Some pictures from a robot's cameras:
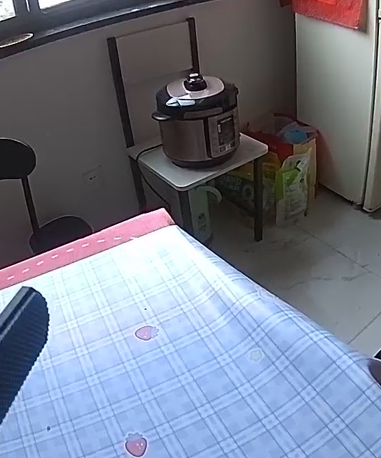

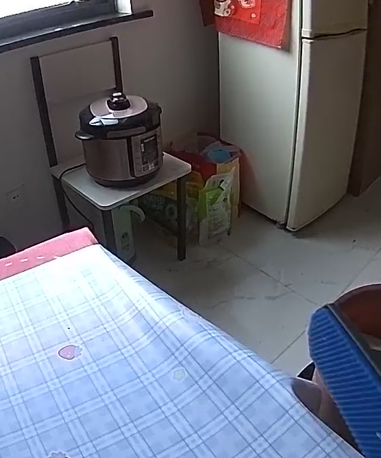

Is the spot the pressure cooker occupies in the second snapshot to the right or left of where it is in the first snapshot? Left
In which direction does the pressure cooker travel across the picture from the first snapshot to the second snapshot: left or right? Left
